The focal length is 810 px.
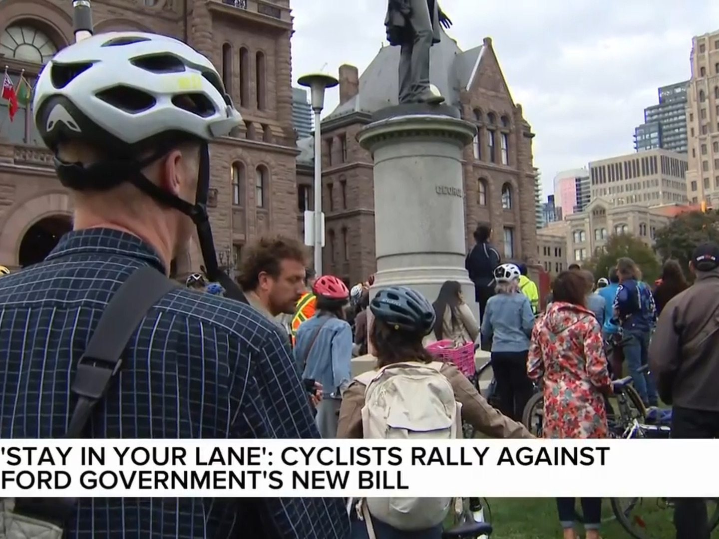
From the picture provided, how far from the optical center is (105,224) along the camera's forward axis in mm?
1822

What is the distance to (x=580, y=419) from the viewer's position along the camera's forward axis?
19.7ft

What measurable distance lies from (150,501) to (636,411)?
7.72 m

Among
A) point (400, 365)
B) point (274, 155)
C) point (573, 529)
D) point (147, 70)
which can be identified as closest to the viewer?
point (147, 70)

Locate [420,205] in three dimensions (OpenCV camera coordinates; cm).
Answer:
(89, -93, 1193)

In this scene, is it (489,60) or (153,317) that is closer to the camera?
(153,317)

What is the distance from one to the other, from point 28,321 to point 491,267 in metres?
11.4

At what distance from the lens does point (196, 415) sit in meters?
1.58

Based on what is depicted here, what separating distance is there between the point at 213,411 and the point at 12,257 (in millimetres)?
30750

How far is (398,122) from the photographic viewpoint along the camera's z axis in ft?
39.1

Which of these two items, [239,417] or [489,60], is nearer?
[239,417]

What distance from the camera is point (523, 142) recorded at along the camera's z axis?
59166mm

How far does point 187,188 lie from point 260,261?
12.8ft

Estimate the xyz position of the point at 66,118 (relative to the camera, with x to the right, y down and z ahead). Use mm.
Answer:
(-640, -331, 1785)

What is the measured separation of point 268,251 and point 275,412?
13.6ft

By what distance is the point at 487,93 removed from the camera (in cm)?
5719

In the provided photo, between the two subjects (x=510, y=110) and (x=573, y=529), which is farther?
(x=510, y=110)

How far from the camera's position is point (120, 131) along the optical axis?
1.75 metres

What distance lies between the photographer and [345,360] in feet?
24.1

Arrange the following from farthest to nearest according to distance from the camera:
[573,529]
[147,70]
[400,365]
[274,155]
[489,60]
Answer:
[489,60] → [274,155] → [573,529] → [400,365] → [147,70]

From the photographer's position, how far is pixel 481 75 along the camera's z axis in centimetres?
5723

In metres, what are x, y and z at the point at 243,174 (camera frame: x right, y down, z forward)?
(-5.57, -4.59, 39.31)

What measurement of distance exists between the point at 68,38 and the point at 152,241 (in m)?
34.6
